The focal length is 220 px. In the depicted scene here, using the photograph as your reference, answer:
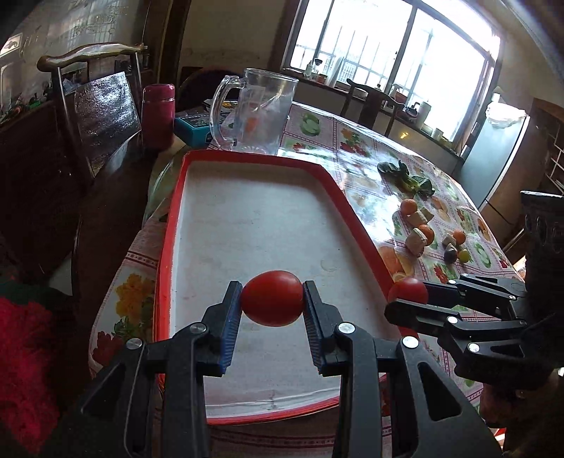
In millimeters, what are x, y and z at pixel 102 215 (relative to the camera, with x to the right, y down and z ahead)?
(-234, -21, 235)

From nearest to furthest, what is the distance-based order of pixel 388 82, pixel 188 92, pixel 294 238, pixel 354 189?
pixel 294 238 → pixel 354 189 → pixel 388 82 → pixel 188 92

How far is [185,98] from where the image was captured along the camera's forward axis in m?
1.495

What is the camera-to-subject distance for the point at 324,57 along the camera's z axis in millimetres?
1315

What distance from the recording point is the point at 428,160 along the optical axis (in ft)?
4.821

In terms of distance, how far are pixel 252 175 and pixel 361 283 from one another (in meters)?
0.204

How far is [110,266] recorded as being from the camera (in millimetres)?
189

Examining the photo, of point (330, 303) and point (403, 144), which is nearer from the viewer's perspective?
point (330, 303)

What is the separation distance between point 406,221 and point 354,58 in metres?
1.779

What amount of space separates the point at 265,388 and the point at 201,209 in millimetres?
193

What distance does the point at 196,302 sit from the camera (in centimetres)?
16.2

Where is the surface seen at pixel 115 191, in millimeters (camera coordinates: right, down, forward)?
(-243, -61, 272)

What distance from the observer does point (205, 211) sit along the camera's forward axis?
238 millimetres

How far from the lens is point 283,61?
4.330 ft

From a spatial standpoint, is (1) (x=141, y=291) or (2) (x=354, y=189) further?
(2) (x=354, y=189)

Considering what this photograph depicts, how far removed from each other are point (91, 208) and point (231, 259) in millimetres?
238

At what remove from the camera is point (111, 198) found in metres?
0.262
